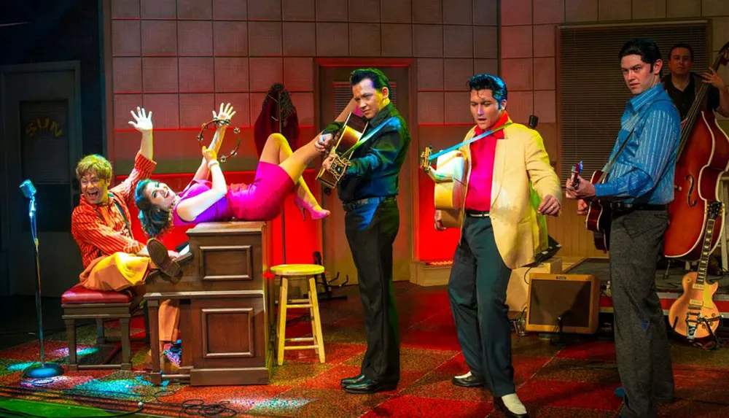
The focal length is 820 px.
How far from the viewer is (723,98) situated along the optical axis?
5992 millimetres

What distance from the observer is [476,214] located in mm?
4133

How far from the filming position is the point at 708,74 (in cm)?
554

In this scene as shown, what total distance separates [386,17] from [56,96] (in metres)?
3.30

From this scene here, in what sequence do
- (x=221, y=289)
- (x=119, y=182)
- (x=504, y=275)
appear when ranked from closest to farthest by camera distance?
(x=504, y=275) → (x=221, y=289) → (x=119, y=182)

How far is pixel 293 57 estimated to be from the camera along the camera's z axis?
792cm

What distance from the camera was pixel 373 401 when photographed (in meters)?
4.42

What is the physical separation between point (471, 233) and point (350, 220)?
73 centimetres

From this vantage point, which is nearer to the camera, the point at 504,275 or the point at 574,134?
the point at 504,275

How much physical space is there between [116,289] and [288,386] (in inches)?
52.0

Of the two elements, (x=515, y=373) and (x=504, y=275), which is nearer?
(x=504, y=275)

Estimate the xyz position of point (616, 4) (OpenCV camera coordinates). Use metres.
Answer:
(2.48, -2.01, 8.05)

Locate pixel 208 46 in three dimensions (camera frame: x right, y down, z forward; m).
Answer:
(-1.48, -1.54, 7.75)

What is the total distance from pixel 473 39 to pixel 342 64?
1.36 metres

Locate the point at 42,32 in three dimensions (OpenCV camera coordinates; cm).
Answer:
(-309, -170, 786)

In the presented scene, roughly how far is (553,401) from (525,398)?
0.49 feet

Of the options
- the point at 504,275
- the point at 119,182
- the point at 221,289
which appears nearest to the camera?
the point at 504,275

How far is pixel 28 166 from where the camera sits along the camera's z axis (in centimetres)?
806

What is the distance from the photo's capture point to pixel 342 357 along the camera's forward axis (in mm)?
5445

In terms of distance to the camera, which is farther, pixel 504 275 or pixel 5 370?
pixel 5 370

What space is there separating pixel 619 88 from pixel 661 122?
470 centimetres

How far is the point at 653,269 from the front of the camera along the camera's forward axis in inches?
148

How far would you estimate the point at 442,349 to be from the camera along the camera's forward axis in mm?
5613
